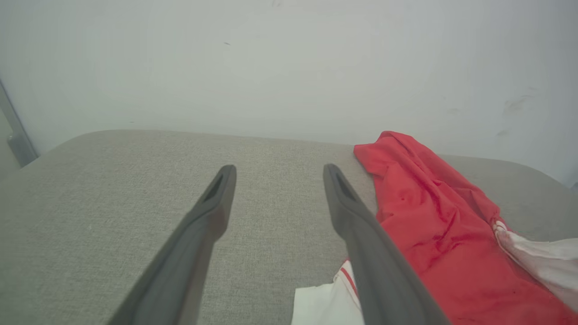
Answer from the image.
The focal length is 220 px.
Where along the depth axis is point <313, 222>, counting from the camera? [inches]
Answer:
Approx. 10.8 in.
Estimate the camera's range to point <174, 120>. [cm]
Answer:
Approx. 60.7 cm.
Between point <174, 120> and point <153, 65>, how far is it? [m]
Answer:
Approx. 0.145 m.
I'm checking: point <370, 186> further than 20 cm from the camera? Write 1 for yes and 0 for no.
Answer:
1
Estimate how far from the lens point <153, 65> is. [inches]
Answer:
Approx. 20.9 in.
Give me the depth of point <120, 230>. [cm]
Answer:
Approx. 23.8 cm.
